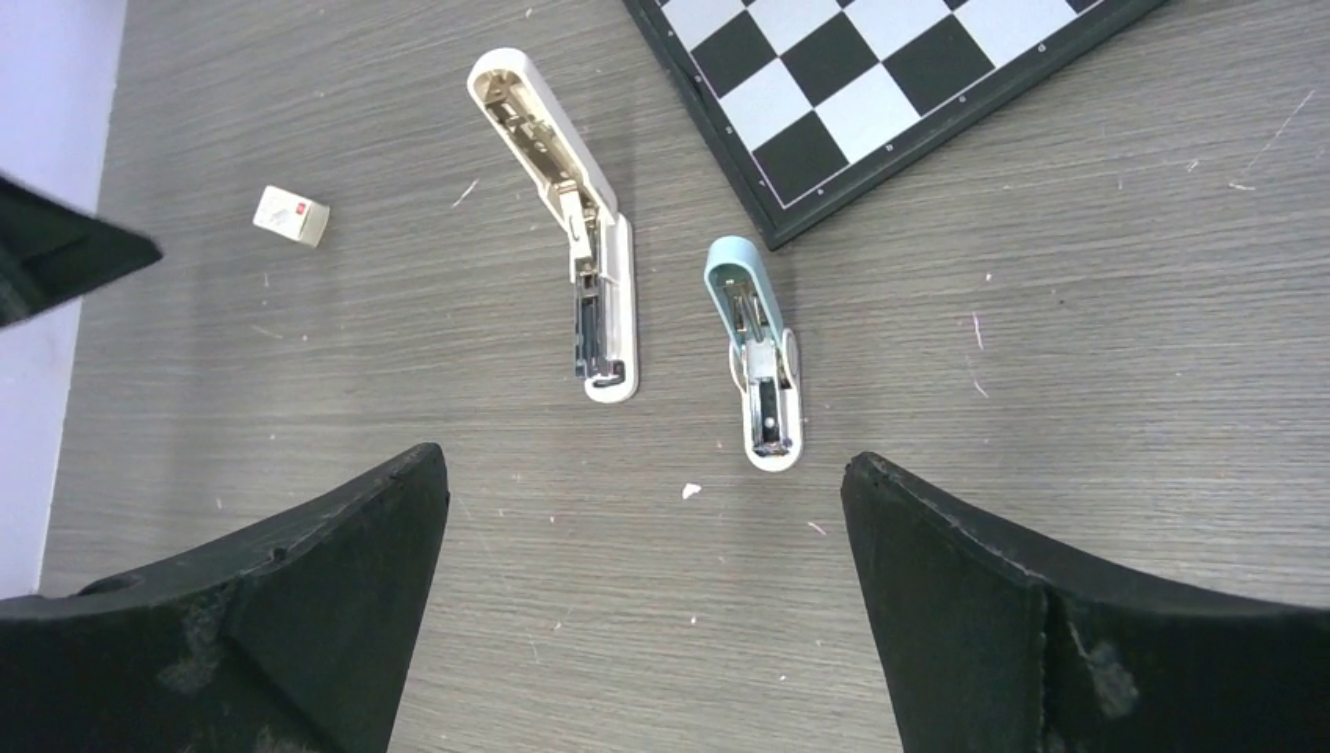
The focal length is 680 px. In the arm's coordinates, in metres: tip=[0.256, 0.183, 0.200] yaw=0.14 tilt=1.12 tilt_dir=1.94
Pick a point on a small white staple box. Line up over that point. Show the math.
Small white staple box: at (289, 215)
Going straight down, the gripper lands at: (820, 495)
Error right in the picture ≈ -0.355 m
Error up in the picture ≈ 0.197 m
Picture right, in the arm's axes = (cos(yaw), sin(yaw)) = (cos(0.14), sin(0.14)) = (0.990, 0.140)
Picture up, in the arm's axes = (-sin(yaw), cos(yaw)) = (-0.140, 0.990)
Move = error right × picture right + error up × picture up = -0.355 × (0.990, 0.140) + 0.197 × (-0.140, 0.990) = (-0.379, 0.145) m
New position = tip + move = (0.256, 0.183) + (-0.379, 0.145) = (-0.123, 0.328) m
Length of the move = √((-0.379)² + 0.145²) = 0.406 m
Lined up before moving (within 0.02 m)? 0.406 ≥ 0.02, so no
